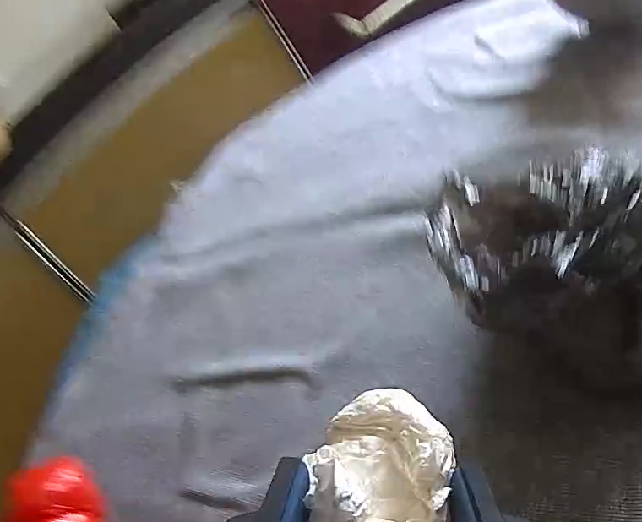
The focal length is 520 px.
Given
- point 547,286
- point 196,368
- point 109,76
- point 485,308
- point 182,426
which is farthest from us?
point 109,76

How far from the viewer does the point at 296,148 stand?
1.485 feet

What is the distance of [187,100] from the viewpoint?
0.608m

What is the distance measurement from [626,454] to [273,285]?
222mm

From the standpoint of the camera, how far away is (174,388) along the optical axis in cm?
29.4

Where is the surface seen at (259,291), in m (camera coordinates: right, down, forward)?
(-0.037, 0.018, 0.316)

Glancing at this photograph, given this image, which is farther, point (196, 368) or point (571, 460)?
point (196, 368)

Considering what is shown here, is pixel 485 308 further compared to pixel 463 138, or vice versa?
pixel 463 138

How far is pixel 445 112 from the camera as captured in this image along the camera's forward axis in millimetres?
360

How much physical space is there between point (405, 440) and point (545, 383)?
8.0 centimetres

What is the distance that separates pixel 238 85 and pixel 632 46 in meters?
0.479

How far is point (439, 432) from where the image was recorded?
118 millimetres

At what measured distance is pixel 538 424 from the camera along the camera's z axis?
161 millimetres

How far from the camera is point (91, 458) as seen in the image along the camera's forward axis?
11.51 inches

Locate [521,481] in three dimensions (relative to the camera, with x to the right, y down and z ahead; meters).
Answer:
(0.065, 0.071, 0.149)

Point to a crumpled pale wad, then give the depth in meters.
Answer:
(382, 512), 0.103 meters

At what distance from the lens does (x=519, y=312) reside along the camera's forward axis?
14.1 centimetres

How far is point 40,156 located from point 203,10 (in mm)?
270
